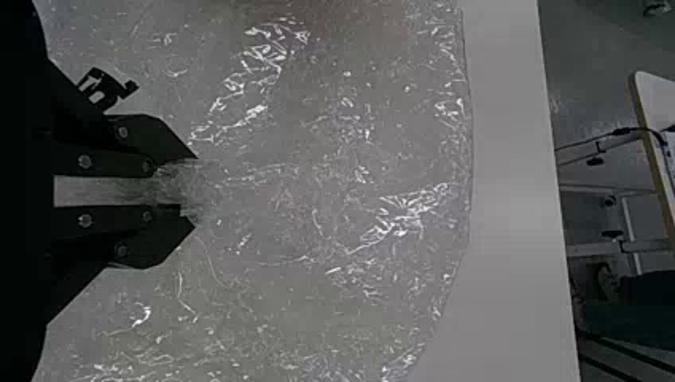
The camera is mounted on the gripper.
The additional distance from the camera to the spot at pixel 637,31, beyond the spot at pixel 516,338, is 80.7 inches.
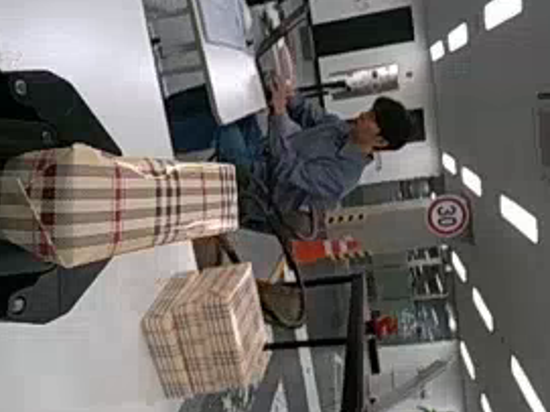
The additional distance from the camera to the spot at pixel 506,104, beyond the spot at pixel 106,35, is 161.9 inches.
